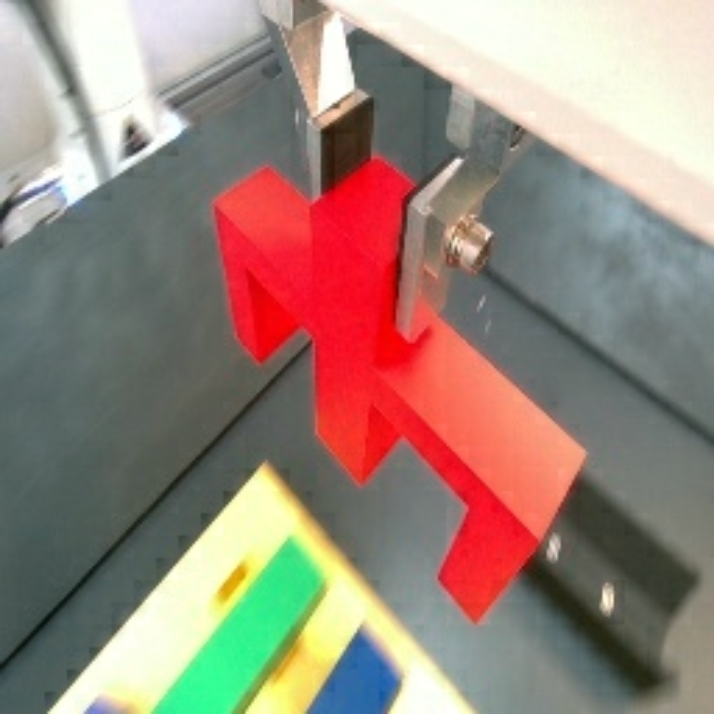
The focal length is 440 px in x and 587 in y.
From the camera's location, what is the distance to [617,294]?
49.5 centimetres

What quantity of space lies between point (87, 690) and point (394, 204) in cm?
32.6

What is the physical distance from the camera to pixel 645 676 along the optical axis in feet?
1.063

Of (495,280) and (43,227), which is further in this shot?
(495,280)

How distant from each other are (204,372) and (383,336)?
33.3 cm

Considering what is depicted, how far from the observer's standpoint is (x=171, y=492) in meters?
0.428

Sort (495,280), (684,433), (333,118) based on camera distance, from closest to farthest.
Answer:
(333,118)
(684,433)
(495,280)

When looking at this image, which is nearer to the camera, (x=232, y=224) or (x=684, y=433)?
(x=232, y=224)

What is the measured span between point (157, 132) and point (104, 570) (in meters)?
0.392

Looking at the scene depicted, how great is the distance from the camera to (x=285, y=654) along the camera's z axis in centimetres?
30.8

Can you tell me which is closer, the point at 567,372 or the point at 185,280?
the point at 185,280

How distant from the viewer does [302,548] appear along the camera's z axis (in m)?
0.319

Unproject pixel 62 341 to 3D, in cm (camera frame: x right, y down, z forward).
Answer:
(-24.7, -1.2, 37.4)

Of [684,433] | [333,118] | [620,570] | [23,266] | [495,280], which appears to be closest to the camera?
[333,118]

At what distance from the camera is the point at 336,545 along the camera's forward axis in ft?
1.325

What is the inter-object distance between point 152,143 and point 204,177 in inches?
6.01

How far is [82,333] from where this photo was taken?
38.2 cm

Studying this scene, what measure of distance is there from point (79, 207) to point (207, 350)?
5.74 inches

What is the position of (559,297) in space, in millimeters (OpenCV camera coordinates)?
(255, -57, 526)

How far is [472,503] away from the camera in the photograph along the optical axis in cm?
14.5

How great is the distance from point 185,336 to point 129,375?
0.189 ft

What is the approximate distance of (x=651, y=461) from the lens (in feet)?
1.457

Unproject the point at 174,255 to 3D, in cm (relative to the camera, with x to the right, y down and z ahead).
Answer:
(-17.0, -7.7, 42.4)
